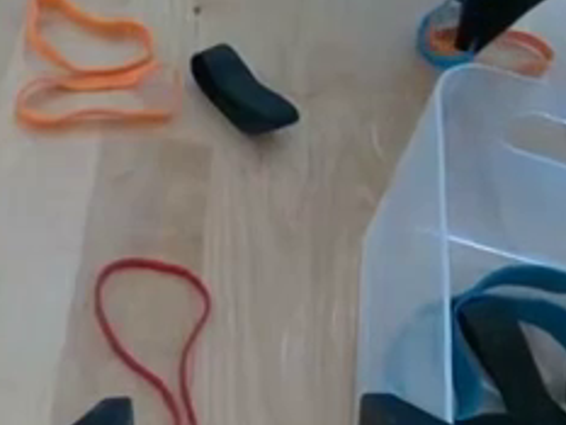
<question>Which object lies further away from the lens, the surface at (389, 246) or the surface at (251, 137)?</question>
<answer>surface at (251, 137)</answer>
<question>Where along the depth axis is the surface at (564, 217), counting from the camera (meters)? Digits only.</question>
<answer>0.385</answer>
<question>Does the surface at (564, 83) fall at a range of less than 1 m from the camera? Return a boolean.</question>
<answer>true</answer>
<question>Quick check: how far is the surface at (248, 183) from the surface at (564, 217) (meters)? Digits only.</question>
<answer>0.149</answer>
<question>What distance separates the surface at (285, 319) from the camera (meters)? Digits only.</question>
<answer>0.310</answer>
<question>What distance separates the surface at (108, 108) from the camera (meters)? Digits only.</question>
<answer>0.348</answer>
